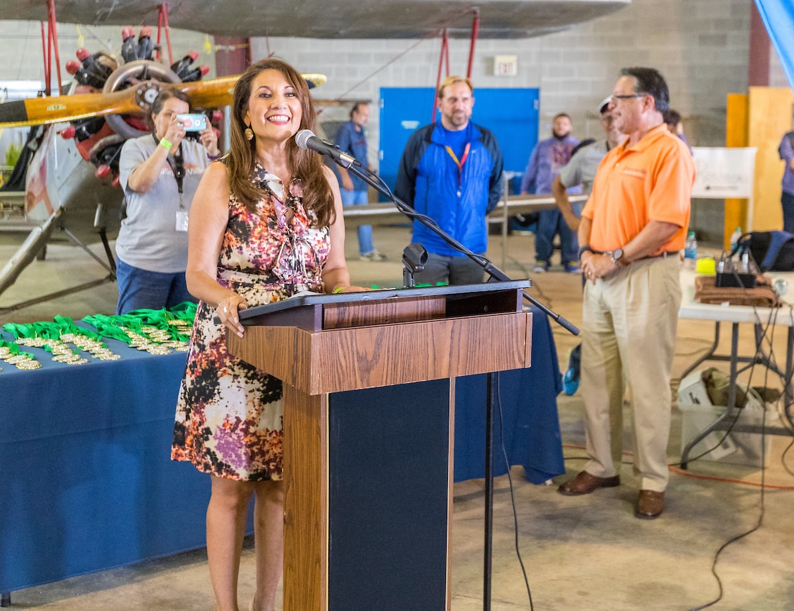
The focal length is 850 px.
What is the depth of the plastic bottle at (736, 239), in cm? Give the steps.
Opposite edges: (740, 227), (730, 250)
True size: about 12.7 cm
Apparent size = sqrt((740 - 730)^2 + (250 - 227)^2) = 25 px
Depth = focal length * true size / apparent size = 850 * 12.7 / 25 = 431.8 cm
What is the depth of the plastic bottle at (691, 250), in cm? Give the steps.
Opposite edges: (690, 231), (690, 269)
True size: about 23.1 cm
Apparent size = 269 - 231 = 38 px
Depth = focal length * true size / apparent size = 850 * 23.1 / 38 = 516.7 cm
